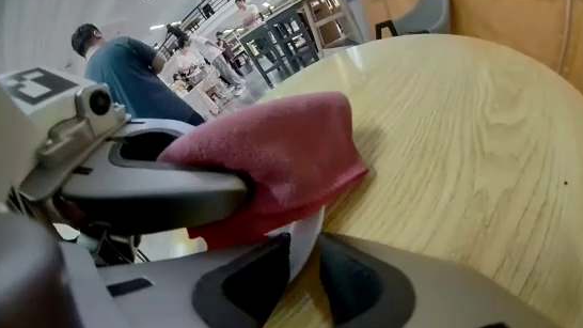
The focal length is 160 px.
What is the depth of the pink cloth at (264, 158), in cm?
10.1
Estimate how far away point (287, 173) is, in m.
0.098
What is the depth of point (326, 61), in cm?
33.9
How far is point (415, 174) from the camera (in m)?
0.107
